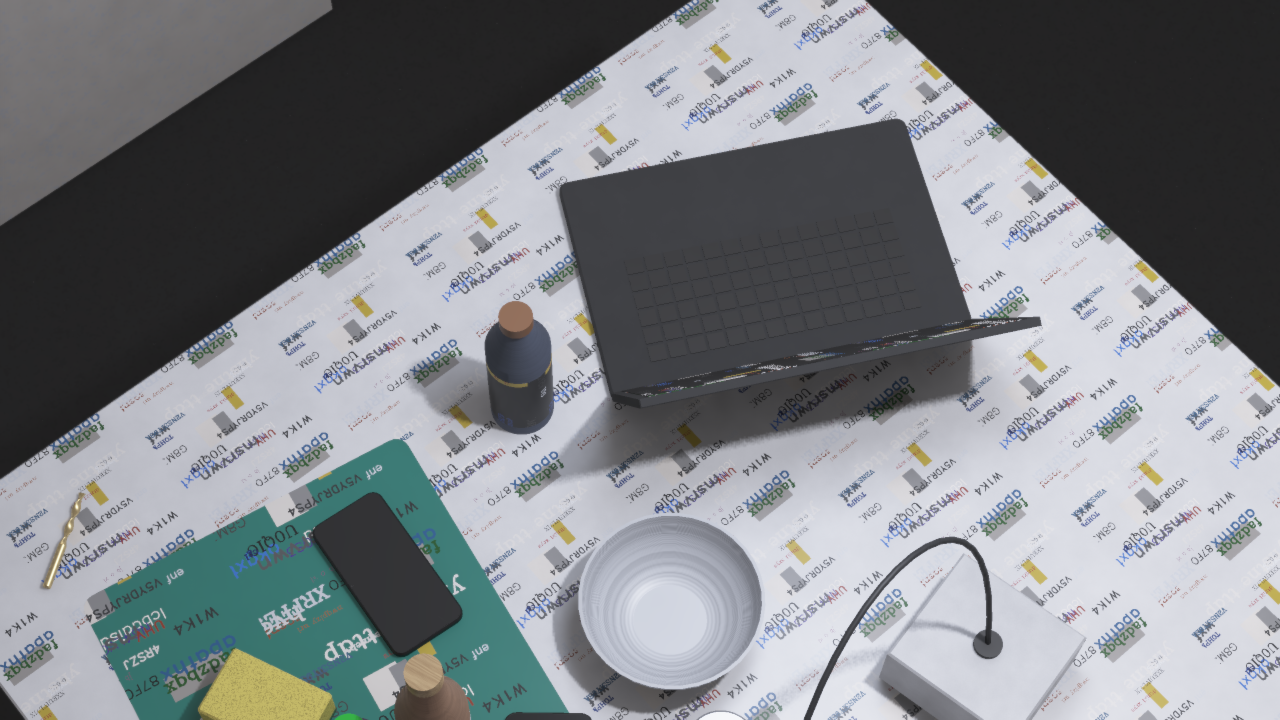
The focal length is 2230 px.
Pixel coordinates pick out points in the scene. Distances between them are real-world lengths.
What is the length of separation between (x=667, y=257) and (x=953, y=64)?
1289 mm

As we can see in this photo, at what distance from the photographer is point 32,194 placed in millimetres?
3146

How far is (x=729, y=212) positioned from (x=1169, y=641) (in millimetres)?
576

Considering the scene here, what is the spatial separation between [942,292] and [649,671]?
18.52 inches

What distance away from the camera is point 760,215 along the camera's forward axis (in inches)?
84.93

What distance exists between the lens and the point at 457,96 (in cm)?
326.1

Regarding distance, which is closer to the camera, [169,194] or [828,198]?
[828,198]

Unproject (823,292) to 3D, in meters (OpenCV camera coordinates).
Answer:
(0.174, -0.064, 2.120)

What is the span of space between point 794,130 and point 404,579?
60.2 centimetres

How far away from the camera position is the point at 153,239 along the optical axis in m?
3.146

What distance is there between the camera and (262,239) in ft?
10.330

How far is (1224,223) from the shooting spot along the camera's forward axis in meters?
3.184

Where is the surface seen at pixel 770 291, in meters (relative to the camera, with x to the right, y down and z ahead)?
(0.124, -0.065, 2.119)

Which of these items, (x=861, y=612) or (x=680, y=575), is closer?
(x=861, y=612)

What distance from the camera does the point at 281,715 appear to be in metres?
1.897

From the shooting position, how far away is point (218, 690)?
6.252 feet

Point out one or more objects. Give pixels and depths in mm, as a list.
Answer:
- laptop (766,265): 2133 mm
- bowl (671,601): 1987 mm

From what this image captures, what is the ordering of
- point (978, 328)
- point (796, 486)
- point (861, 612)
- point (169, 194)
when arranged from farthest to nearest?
1. point (169, 194)
2. point (796, 486)
3. point (978, 328)
4. point (861, 612)
